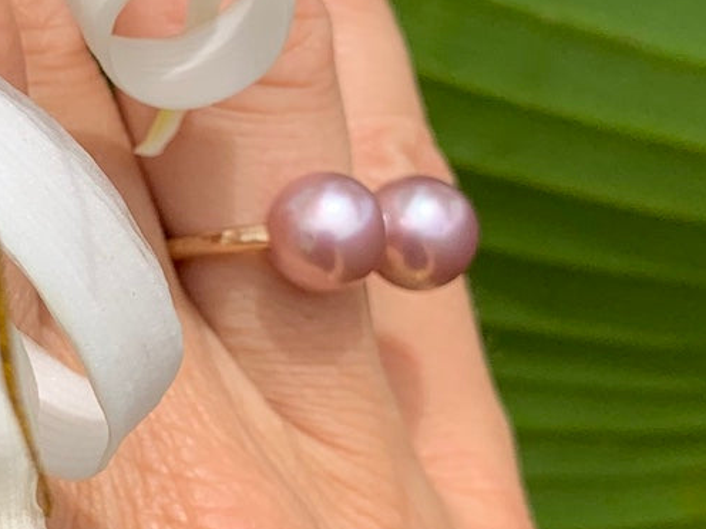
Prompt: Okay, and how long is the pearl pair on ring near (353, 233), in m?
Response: about 0.028m

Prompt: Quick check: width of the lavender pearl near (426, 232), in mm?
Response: about 10mm

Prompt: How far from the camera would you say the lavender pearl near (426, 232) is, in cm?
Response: about 21.6cm

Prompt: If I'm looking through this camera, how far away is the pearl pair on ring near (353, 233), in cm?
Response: about 21.6cm

